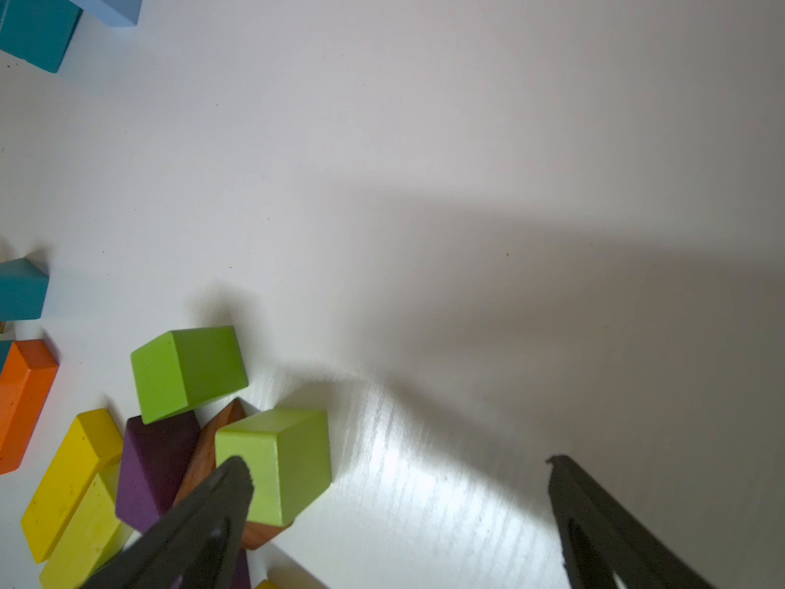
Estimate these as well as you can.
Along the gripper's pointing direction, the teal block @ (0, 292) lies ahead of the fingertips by 12 cm.
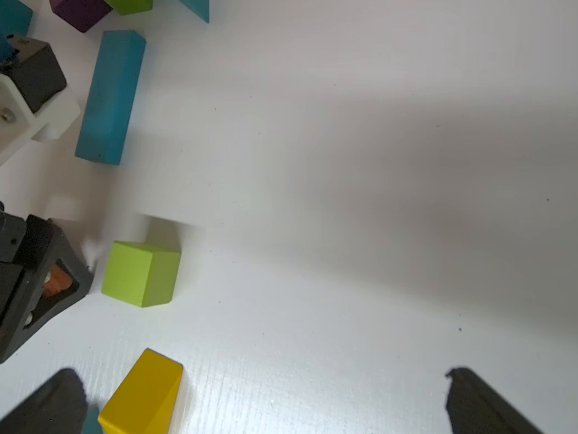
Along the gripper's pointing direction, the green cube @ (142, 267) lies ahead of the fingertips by 10 cm.
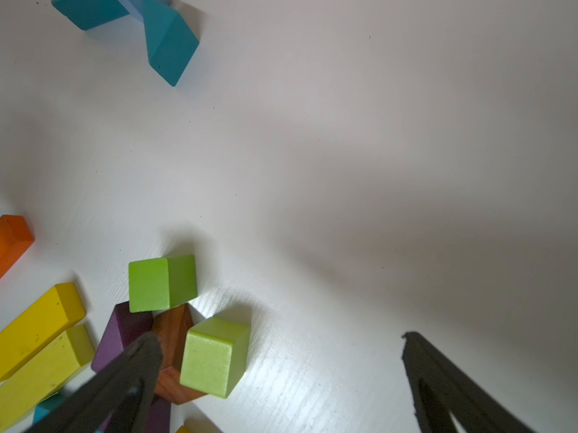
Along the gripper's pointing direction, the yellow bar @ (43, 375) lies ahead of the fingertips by 5 cm.
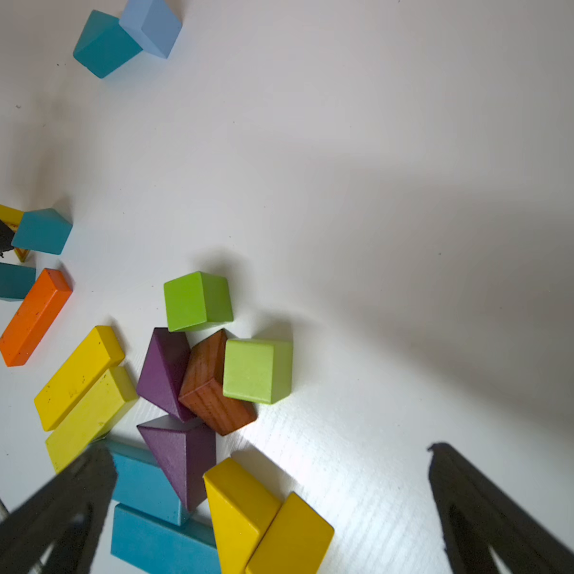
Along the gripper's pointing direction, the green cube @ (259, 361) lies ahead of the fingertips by 7 cm.
